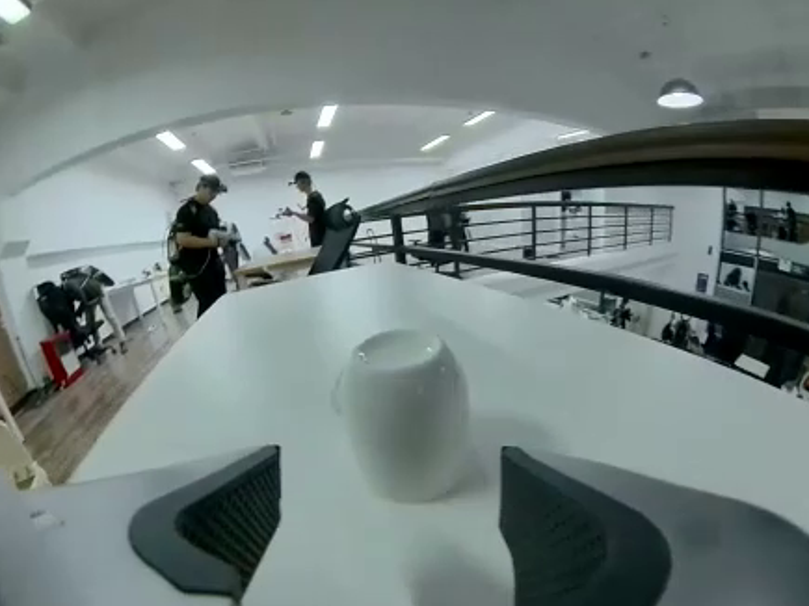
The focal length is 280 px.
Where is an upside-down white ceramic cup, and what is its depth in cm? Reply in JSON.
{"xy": [404, 409], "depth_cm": 12.6}
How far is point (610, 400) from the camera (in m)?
0.192
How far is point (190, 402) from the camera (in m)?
0.267
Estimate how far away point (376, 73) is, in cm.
219.0
